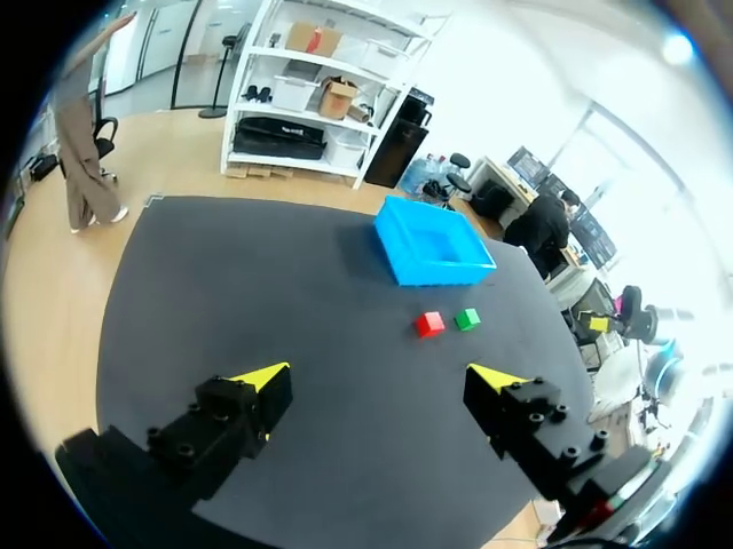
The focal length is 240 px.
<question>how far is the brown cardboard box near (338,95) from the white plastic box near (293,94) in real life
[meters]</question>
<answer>about 0.283 metres</answer>
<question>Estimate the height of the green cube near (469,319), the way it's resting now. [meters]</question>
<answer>about 0.030 metres</answer>
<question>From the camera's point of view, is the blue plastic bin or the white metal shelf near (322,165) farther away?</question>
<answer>the white metal shelf</answer>
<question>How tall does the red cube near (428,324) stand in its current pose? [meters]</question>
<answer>about 0.028 metres</answer>
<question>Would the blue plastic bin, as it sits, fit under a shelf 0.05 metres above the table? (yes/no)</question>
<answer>no</answer>
